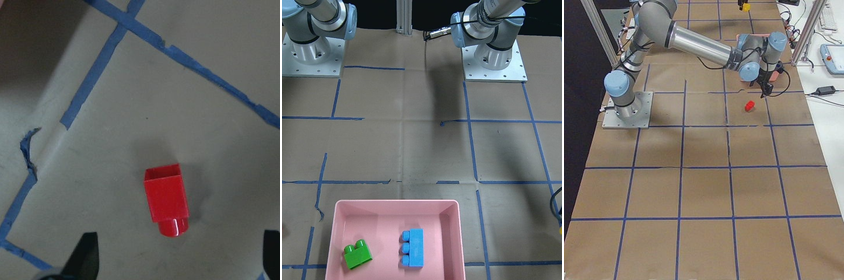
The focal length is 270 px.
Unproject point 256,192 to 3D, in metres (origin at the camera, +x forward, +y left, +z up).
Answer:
(0.240, -0.106, -0.048)

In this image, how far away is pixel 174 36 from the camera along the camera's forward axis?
22.0cm

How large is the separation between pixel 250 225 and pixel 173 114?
0.416 feet

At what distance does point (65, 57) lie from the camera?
0.760ft

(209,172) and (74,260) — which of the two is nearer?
(74,260)

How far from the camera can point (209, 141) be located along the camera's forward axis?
0.770 ft

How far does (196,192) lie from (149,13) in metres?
0.159

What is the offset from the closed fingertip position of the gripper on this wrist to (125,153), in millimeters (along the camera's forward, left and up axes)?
(85, 36, 45)

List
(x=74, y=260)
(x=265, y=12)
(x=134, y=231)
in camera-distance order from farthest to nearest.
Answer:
1. (x=134, y=231)
2. (x=265, y=12)
3. (x=74, y=260)

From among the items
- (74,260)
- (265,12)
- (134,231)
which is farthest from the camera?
(134,231)

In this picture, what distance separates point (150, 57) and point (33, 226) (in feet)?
0.628

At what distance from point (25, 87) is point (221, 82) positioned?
0.546ft

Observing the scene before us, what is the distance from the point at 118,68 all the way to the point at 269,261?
0.177m

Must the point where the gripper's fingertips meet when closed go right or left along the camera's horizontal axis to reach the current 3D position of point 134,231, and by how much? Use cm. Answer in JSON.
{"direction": "left", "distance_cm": 2.8}

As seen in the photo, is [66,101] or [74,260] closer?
[74,260]

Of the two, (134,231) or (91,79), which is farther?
(134,231)

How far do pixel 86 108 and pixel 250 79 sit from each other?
0.142 metres

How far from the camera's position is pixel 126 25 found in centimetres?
22.2

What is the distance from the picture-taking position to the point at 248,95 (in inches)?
8.81

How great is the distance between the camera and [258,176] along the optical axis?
0.777 feet

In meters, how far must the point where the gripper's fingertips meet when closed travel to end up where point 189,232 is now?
0.102

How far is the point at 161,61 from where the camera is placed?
22.5 centimetres

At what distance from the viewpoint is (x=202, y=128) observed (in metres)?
0.233

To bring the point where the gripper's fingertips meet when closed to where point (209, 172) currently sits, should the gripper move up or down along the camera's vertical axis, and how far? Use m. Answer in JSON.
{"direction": "up", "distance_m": 0.028}

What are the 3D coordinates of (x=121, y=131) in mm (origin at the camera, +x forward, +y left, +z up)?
(240, 17, 7)

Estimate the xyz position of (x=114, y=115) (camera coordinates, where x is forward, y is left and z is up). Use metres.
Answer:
(0.238, 0.022, 0.021)

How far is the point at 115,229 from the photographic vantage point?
0.852 ft
